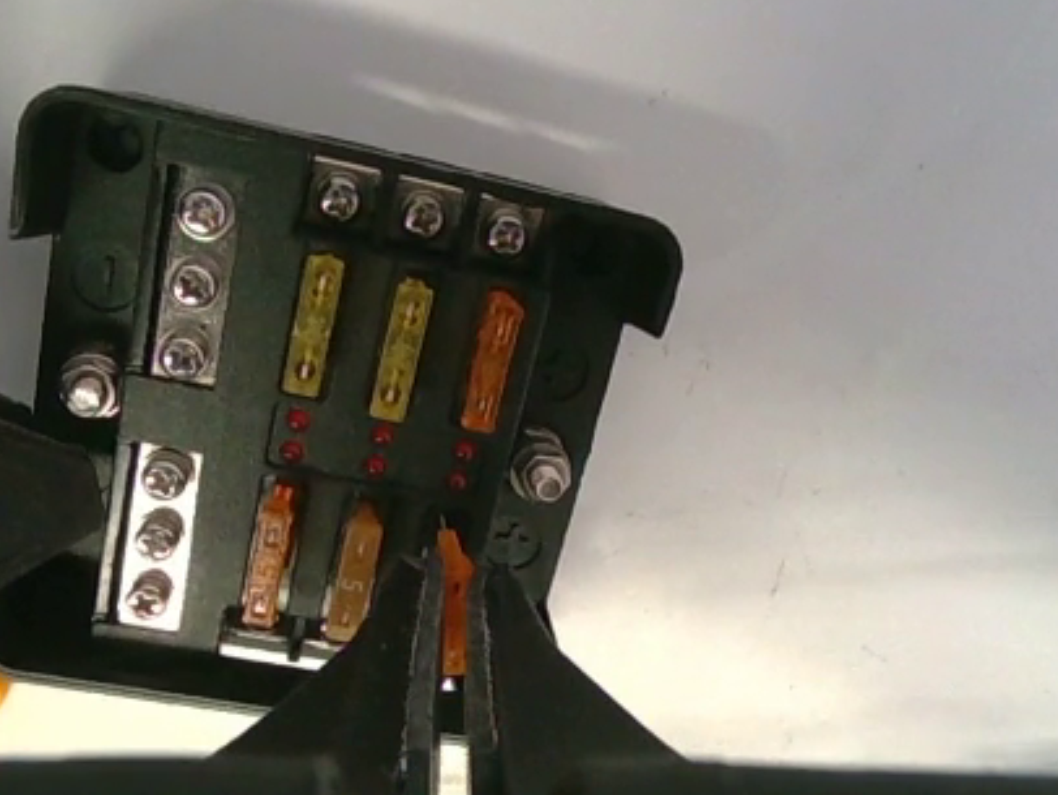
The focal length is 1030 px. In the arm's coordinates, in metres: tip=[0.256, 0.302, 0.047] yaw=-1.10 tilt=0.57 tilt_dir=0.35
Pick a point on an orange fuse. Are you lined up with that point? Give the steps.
Orange fuse: at (452, 572)
Going straight down, the gripper lands at: (432, 557)
Gap right in the picture ≈ 0.002 m
Gap up in the picture ≈ 0.006 m
Picture right, in the arm's axes = (cos(yaw), sin(yaw)) = (cos(-1.10), sin(-1.10)) = (0.454, -0.891)
Picture up, in the arm's axes = (-sin(yaw), cos(yaw)) = (0.891, 0.454)
Move = gap right × picture right + gap up × picture up = 0.002 × (0.454, -0.891) + 0.006 × (0.891, 0.454) = (0.006, 0.001) m
New position = tip + move = (0.256, 0.302) + (0.006, 0.001) = (0.262, 0.303) m
Length of the move = √(0.006² + 0.001²) = 0.006 m
Lined up (within 0.02 m)? 0.006 < 0.02, so yes
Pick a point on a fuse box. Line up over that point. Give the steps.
Fuse box: at (376, 441)
Going straight down, the gripper lands at: (432, 557)
Gap right in the picture ≈ -0.008 m
Gap up in the picture ≈ 0.019 m
Picture right, in the arm's axes = (cos(yaw), sin(yaw)) = (cos(-1.10), sin(-1.10)) = (0.454, -0.891)
Picture up, in the arm's axes = (-sin(yaw), cos(yaw)) = (0.891, 0.454)
Move = gap right × picture right + gap up × picture up = -0.008 × (0.454, -0.891) + 0.019 × (0.891, 0.454) = (0.013, 0.016) m
New position = tip + move = (0.256, 0.302) + (0.013, 0.016) = (0.269, 0.318) m
Length of the move = √(0.013² + 0.016²) = 0.021 m
Lined up to begin with (within 0.02 m)? 0.021 ≥ 0.02, so no
